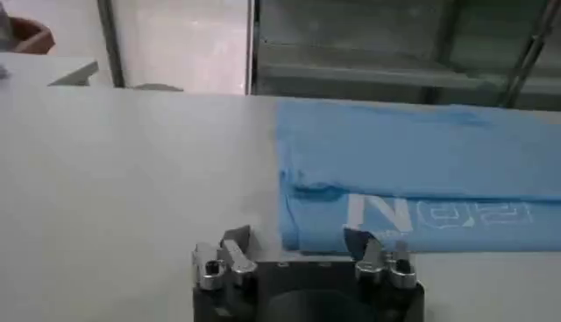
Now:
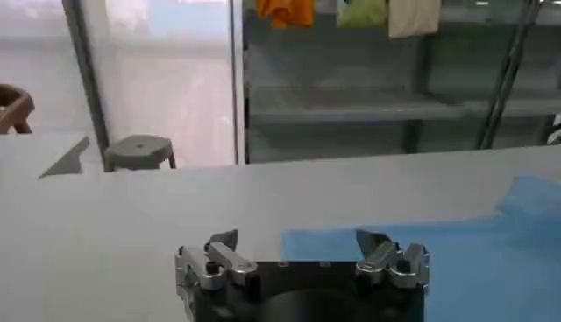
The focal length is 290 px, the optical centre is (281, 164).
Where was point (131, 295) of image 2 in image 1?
[114, 168]
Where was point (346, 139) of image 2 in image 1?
hidden
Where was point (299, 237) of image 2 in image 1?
[275, 148]
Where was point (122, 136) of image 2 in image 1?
[137, 83]
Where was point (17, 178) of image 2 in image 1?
[28, 84]
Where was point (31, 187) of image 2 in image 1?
[40, 91]
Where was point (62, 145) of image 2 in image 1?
[73, 65]
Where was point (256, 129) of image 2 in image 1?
[267, 86]
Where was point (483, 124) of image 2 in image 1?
[498, 98]
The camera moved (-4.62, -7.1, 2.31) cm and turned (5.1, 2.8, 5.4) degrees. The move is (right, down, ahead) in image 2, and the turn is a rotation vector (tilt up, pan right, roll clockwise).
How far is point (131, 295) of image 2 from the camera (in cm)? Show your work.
In image 1: (114, 168)
Lens distortion: small
Corrected for the turn = (114, 168) rotated by (-5.1, -2.8, -5.4) degrees = (96, 211)
Shift in y = 211 − 295 = -84 px
Pixels from centre = 211 − 164 = 47 px
Depth = (focal length × move down − pixels from centre × move ahead) ÷ shift = (290 × (-7.1) − 47 × 2.31) ÷ (-84) = (-2059 − 108.57) ÷ (-84) = -2167.57 ÷ (-84) = 25.8 cm
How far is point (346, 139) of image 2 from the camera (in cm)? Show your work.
In image 1: hidden, so can't triangulate
Depth by eye ≈ 151.3 cm
